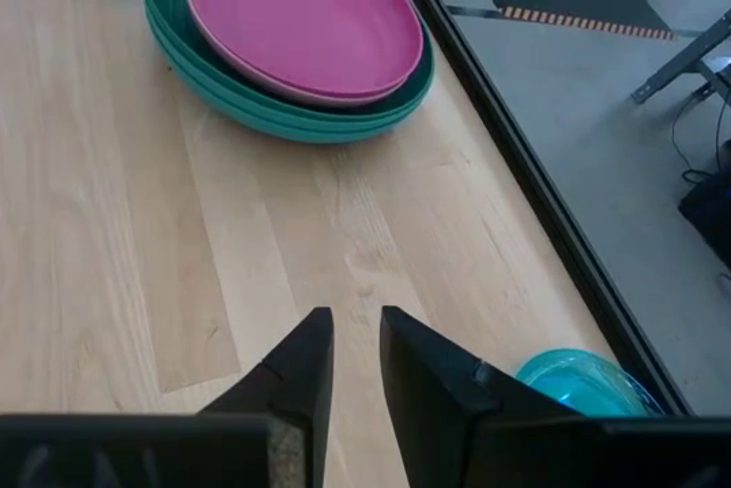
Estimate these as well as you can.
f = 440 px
**Question:** Along the direction of approach, how far does the dark frame rail lie ahead of the tips? Roughly is fine.
**Answer:** 0.22 m.

**Question:** lateral offset of the dark frame rail from the gripper fingers? Roughly is fine.
**Answer:** 0.24 m to the right.

**Question:** Tell me how far the end effector's fingertips are from the pink plate at (x=334, y=47). Roughly is fine.
**Answer:** 0.34 m.

**Question:** What movement along the gripper's own three axes takes its tips to the blue plate at (x=568, y=374)? Roughly is fine.
**Answer:** 0.18 m to the right; 0.15 m down; 0.18 m forward.

